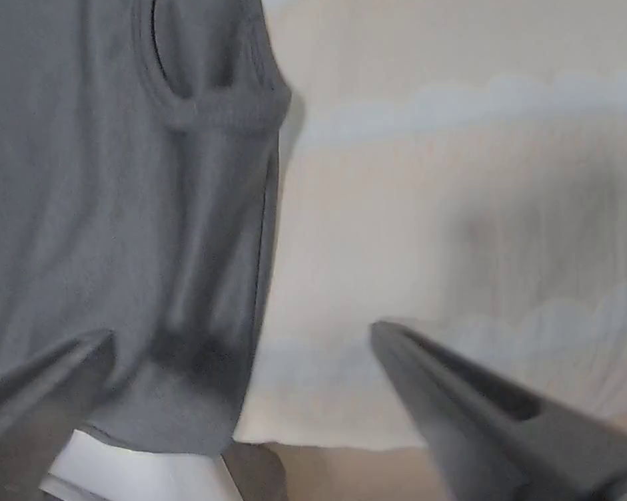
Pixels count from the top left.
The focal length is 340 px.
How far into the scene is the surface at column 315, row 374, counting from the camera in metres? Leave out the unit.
0.115

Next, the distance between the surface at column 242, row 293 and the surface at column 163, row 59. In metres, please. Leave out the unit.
0.108

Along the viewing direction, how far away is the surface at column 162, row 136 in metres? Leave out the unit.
0.123

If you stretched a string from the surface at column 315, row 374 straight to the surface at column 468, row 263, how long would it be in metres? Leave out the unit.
0.059

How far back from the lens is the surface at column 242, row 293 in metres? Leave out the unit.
0.113

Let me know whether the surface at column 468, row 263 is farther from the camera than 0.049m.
yes

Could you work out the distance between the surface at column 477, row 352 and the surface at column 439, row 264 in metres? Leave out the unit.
0.030

